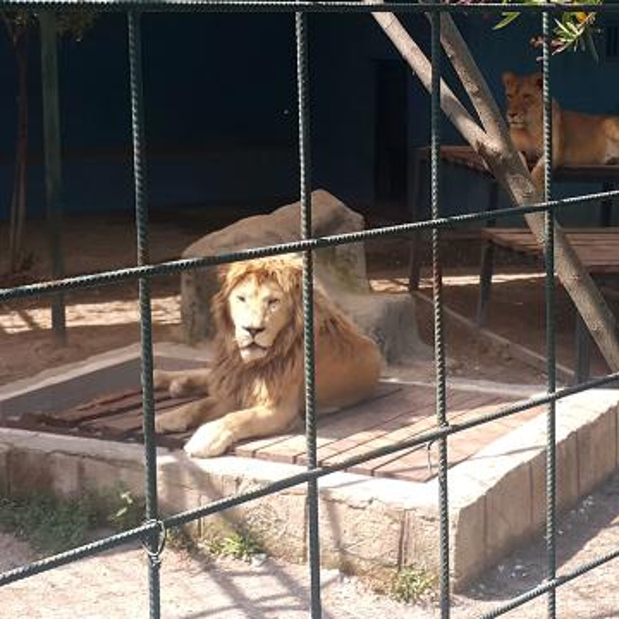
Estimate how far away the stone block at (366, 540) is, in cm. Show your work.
Edges: (320, 535), (403, 535)
Actual size ~ 26.6 cm
Apparent size = 403 - 320 = 83 px
Focal length ~ 1530 px
Depth = focal length * actual size / apparent size = 1530 * 26.6 / 83 = 490.3 cm
